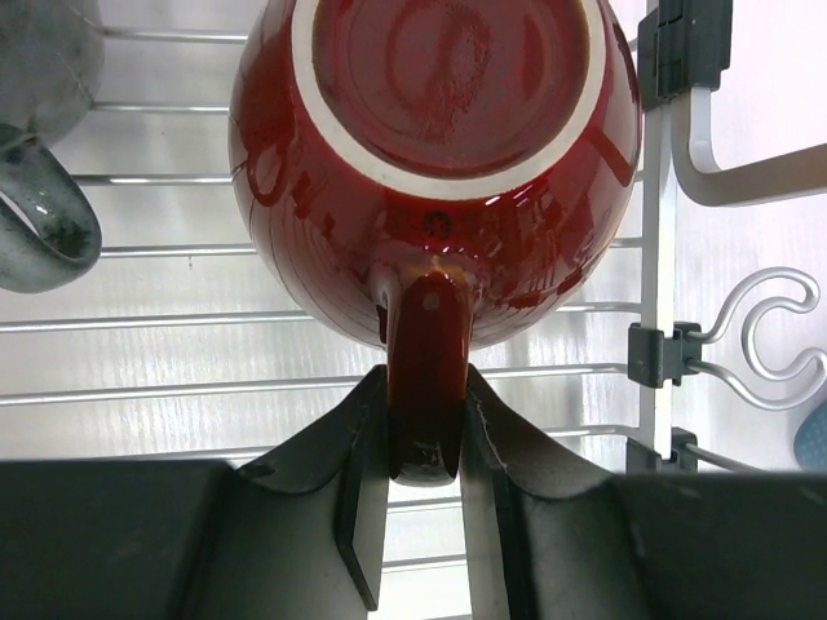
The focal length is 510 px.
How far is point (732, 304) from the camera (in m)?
0.170
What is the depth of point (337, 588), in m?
0.068
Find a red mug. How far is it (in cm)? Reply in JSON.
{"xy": [434, 154], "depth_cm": 9.3}
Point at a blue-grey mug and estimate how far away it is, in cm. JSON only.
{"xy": [49, 38], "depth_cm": 12.8}
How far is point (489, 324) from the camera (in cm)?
11.9
